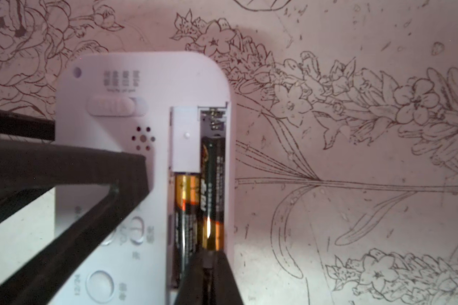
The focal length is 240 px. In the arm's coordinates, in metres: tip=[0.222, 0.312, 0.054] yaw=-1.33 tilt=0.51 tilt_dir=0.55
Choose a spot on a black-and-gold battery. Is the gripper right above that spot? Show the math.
Black-and-gold battery: at (213, 194)
Going straight down, the gripper lands at: (208, 268)
Gap right in the image: about 0.001 m
Gap up in the image: about 0.026 m
Image right, in the arm's axes = (cos(yaw), sin(yaw)) = (cos(-1.33), sin(-1.33)) = (0.238, -0.971)
Image up, in the arm's axes = (-sin(yaw), cos(yaw)) = (0.971, 0.238)
Move = gap right * image right + gap up * image up = 0.001 * (0.238, -0.971) + 0.026 * (0.971, 0.238) = (0.025, 0.005) m
Goal = tip + move = (0.222, 0.312) + (0.025, 0.005) = (0.247, 0.317) m
Distance to move = sqrt(0.025^2 + 0.005^2) = 0.025 m
Lined up (within 0.02 m)? 0.025 >= 0.02, so no
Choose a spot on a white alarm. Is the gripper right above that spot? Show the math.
White alarm: at (155, 85)
Going straight down, the gripper lands at: (208, 268)
Gap right in the image: about -0.021 m
Gap up in the image: about 0.067 m
Image right, in the arm's axes = (cos(yaw), sin(yaw)) = (cos(-1.33), sin(-1.33)) = (0.238, -0.971)
Image up, in the arm's axes = (-sin(yaw), cos(yaw)) = (0.971, 0.238)
Move = gap right * image right + gap up * image up = -0.021 * (0.238, -0.971) + 0.067 * (0.971, 0.238) = (0.060, 0.036) m
Goal = tip + move = (0.222, 0.312) + (0.060, 0.036) = (0.282, 0.348) m
Distance to move = sqrt(0.060^2 + 0.036^2) = 0.070 m
Lined up (within 0.02 m)? 0.070 >= 0.02, so no
